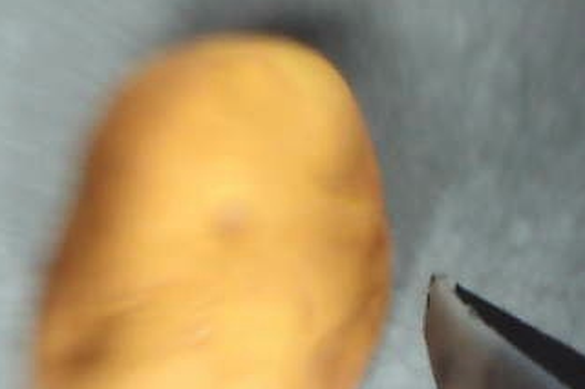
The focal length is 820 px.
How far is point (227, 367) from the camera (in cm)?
13.7
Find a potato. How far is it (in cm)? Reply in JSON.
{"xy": [212, 304], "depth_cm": 13.8}
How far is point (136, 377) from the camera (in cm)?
13.9
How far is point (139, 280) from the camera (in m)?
0.141
